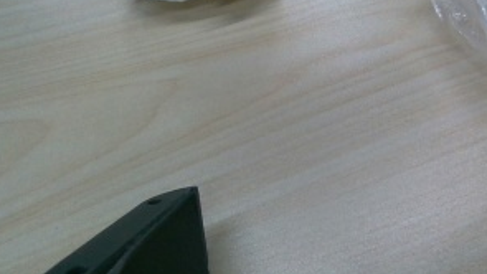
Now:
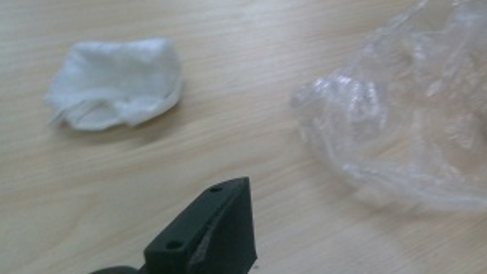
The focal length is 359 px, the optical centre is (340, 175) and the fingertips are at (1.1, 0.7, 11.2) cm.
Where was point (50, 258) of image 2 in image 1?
[129, 149]
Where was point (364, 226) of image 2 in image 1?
out of view
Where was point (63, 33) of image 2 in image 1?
out of view
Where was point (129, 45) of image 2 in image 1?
out of view
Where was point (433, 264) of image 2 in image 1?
out of view
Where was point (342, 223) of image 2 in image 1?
out of view
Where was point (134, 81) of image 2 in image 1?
out of view
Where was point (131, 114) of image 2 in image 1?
out of view
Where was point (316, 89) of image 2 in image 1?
out of view
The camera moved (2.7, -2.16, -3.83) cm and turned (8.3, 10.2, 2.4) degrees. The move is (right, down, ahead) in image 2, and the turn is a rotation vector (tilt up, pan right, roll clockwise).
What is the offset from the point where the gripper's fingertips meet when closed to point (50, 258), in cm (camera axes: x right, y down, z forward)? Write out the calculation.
Same point in image 1: (129, 149)
Lens distortion: small
Without the rotation = (129, 149) rotated by (-8.3, -10.2, -2.4) degrees = (31, 213)
Disparity in y = 213 - 258 = -45 px
Pixels from centre = 213 - 175 = 38 px
Depth = (focal length * move down - pixels from centre * move ahead) / disparity = (359 * (-2.16) - 38 * (-3.83)) / (-45) = (-775.44 - (-145.54)) / (-45) = -629.9 / (-45) = 14.0 cm
Right of the camera: about -11.5 cm
Down from the camera: about 3.3 cm
Offset = (right, down, depth) - fingertips = (-11.5, 3.3, 14.0) - (1.1, 0.7, 11.2) = (-12.6, 2.6, 2.8) cm
Between the fingers? no
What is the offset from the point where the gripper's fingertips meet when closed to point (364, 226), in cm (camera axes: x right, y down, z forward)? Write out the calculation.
Same point in image 1: out of view, so can't triangulate
Depth: about 16.2 cm
Right of the camera = (x - centre x) * depth / focal length = (364 - 340) * 16.2 / 359 = 1.1 cm
Down from the camera = (y - centre y) * depth / focal length = (226 - 175) * 16.2 / 359 = 2.3 cm
Offset = (right, down, depth) - fingertips = (1.1, 2.3, 16.2) - (1.1, 0.7, 11.2) = (0.0, 1.6, 5.0) cm
Between the fingers? no
